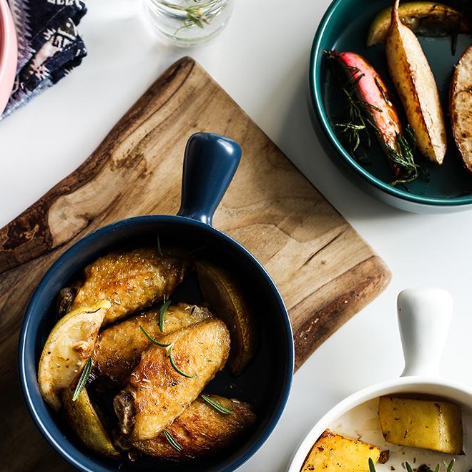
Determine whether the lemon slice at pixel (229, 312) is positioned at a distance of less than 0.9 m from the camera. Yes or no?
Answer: Yes.
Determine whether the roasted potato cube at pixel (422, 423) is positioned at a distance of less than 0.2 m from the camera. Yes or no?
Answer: No.
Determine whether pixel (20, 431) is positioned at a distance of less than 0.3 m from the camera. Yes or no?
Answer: No.
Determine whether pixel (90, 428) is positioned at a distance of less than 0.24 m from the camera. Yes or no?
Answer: No.
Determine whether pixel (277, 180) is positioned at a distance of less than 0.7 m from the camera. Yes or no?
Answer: Yes.
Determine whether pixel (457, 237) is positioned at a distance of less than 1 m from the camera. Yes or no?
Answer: Yes.
